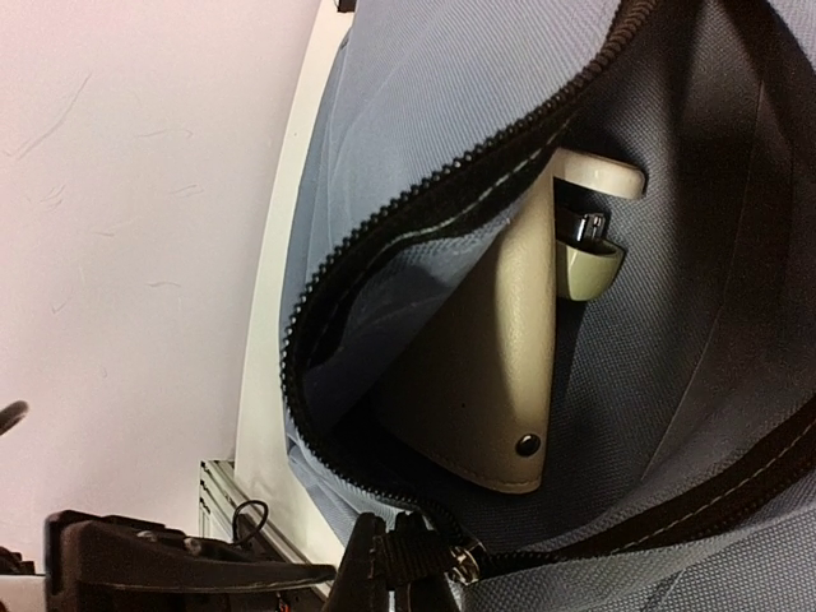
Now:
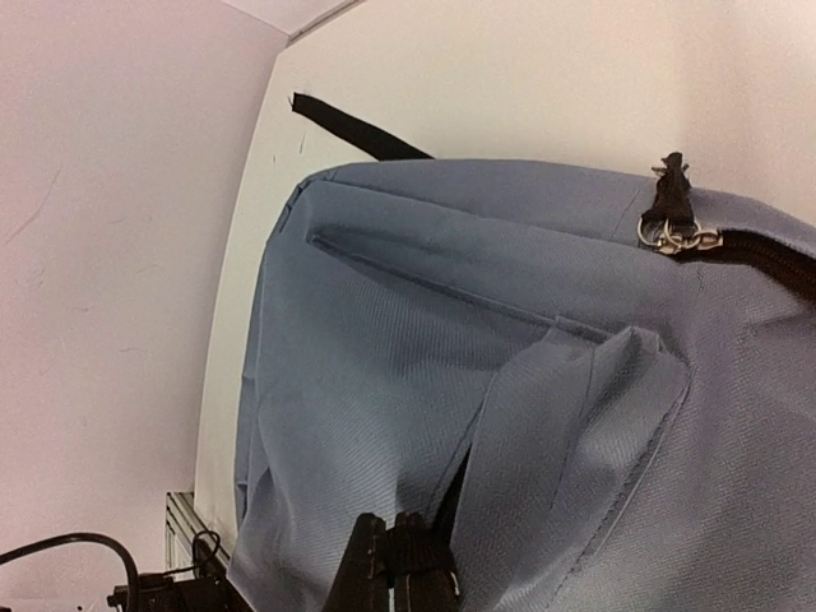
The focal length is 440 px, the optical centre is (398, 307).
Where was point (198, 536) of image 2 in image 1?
[239, 510]
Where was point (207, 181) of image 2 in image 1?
[256, 97]
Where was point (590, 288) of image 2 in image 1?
out of view
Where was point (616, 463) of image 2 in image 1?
out of view
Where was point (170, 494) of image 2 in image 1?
[204, 464]
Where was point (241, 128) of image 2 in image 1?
[294, 45]
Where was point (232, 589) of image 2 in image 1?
[284, 574]
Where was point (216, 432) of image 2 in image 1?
[264, 380]
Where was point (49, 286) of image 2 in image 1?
[68, 205]
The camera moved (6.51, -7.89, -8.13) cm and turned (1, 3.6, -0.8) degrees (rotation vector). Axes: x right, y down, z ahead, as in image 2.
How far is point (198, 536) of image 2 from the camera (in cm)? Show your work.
Same point in image 1: (239, 510)
Lens distortion: too large to triangulate
Depth by eye ≈ 50.6 cm
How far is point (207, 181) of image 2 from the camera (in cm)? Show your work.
Same point in image 1: (256, 97)
Lens distortion: too large to triangulate
Depth by eye ≈ 56.0 cm
